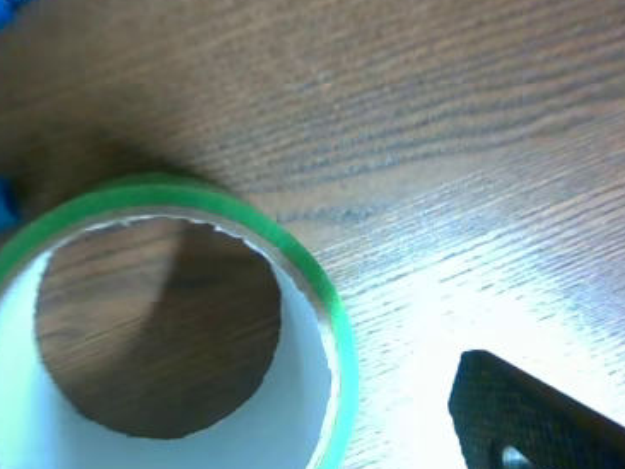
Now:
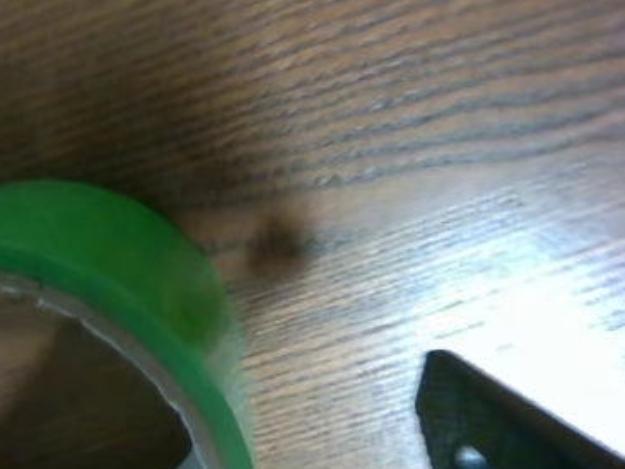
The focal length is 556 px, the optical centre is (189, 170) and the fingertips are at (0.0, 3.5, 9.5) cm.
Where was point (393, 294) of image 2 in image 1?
[407, 250]
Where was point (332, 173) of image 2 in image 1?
[362, 162]
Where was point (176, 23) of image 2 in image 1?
[250, 57]
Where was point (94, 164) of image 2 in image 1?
[193, 159]
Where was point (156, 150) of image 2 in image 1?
[237, 149]
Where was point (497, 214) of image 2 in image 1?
[475, 189]
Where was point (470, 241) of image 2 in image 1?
[458, 209]
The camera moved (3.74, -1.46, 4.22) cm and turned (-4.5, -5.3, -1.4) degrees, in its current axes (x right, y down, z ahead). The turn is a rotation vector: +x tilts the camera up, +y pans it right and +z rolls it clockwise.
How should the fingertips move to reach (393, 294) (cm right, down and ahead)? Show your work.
In image 1: (407, 250)
Lens distortion: small
Corrected for the turn = (407, 250) rotated by (4.5, 5.3, 1.4) degrees = (465, 214)
Parallax in y = 214 - 294 = -80 px
Pixels from centre = 214 - 170 = 44 px
Depth = (focal length * move down - pixels from centre * move ahead) / parallax = (556 * (-1.46) - 44 * 4.22) / (-80) = (-811.76 - 185.68) / (-80) = -997.44 / (-80) = 12.5 cm
Right of the camera = (x - centre x) * depth / focal length = (393 - 189) * 12.5 / 556 = 4.6 cm
Down from the camera = (y - centre y) * depth / focal length = (294 - 170) * 12.5 / 556 = 2.8 cm
From the fingertips = (right, down, depth) - fingertips = (4.6, 2.8, 12.5) - (0.0, 3.5, 9.5) = (4.6, -0.7, 3.0) cm
If I closed now, would that point be between the fingertips? no
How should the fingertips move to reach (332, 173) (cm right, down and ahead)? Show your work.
In image 1: (362, 162)
Lens distortion: small
Corrected for the turn = (362, 162) rotated by (4.5, 5.3, 1.4) degrees = (422, 122)
Parallax in x = 422 - 332 = 90 px
Pixels from centre = 422 - 189 = 233 px
Depth = (focal length * move right - pixels from centre * move ahead) / parallax = (556 * 3.74 - 233 * 4.22) / 90 = (2079.44 - 983.26) / 90 = 1096.18 / 90 = 12.2 cm
Right of the camera = (x - centre x) * depth / focal length = (332 - 189) * 12.2 / 556 = 3.1 cm
Down from the camera = (y - centre y) * depth / focal length = (173 - 170) * 12.2 / 556 = 0.1 cm
From the fingertips = (right, down, depth) - fingertips = (3.1, 0.1, 12.2) - (0.0, 3.5, 9.5) = (3.1, -3.4, 2.7) cm
If I closed now, would that point be between the fingertips? no
